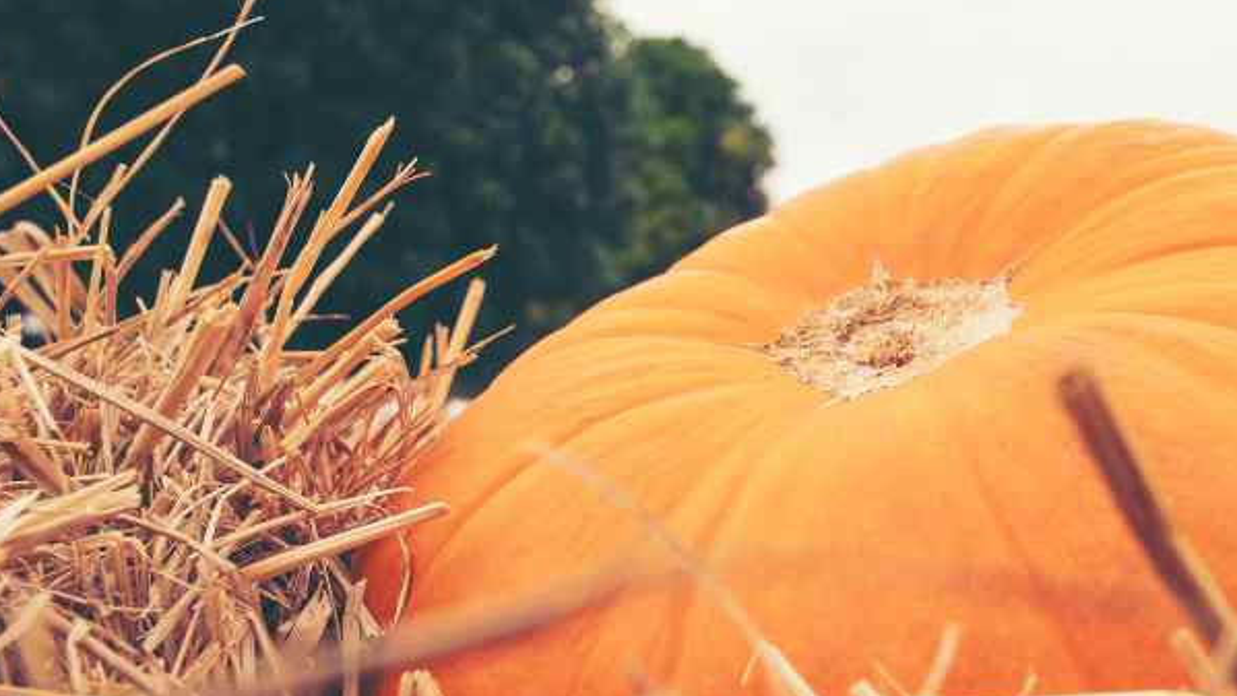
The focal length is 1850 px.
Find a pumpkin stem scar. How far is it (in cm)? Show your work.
Pixel: (891, 333)
Opposite edges: (775, 362), (1015, 300)
Apparent size = √((1015 - 775)² + (362 - 300)²) = 248 px
Physical size ≈ 7.6 cm
Depth = focal length × physical size / apparent size = 1850 × 7.6 / 248 = 56.7 cm
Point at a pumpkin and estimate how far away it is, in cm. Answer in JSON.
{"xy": [1012, 535], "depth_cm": 45.1}
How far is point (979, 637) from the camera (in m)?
0.444
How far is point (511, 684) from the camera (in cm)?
48.6
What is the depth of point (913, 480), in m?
0.464
